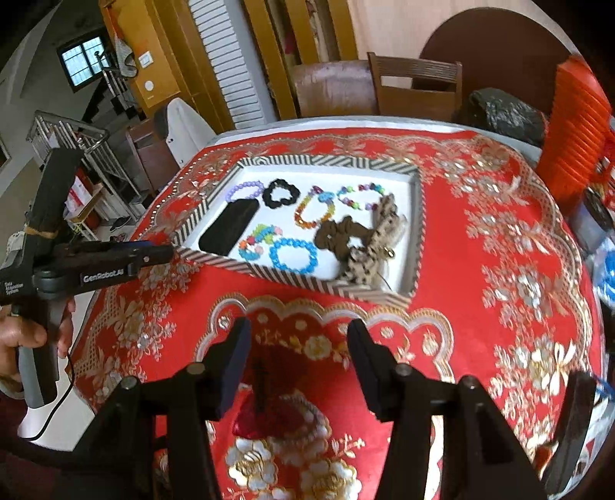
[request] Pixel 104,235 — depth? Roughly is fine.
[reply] Approximately 82 in.
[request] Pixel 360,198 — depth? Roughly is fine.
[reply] Approximately 13 in.
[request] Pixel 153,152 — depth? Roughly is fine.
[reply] Approximately 37 in.
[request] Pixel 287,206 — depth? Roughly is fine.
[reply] Approximately 14 in.
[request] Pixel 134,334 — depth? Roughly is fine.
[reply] Approximately 11 in.
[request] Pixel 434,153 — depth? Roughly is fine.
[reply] Approximately 15 in.
